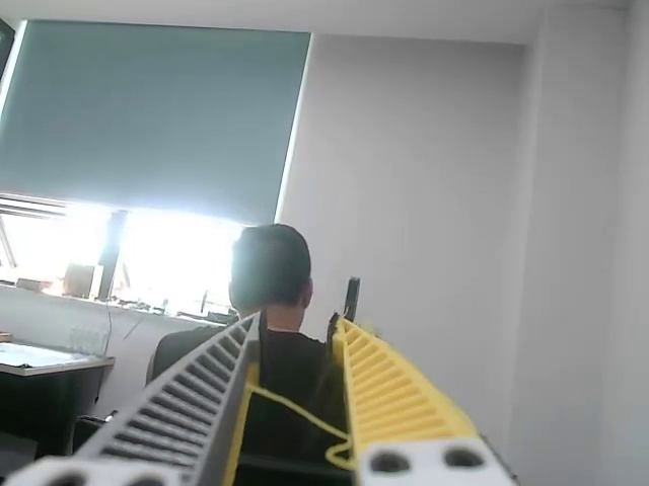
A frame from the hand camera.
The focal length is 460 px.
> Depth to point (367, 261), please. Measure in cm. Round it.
Approx. 185 centimeters.
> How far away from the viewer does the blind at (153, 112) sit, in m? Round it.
Approx. 2.26 meters.
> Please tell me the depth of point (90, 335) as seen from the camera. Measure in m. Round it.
Approx. 2.13 meters.
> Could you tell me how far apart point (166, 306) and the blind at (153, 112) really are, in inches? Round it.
Approx. 37 inches.
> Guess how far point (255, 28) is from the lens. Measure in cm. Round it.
Approx. 220 centimeters.
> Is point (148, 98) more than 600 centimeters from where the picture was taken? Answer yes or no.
No.
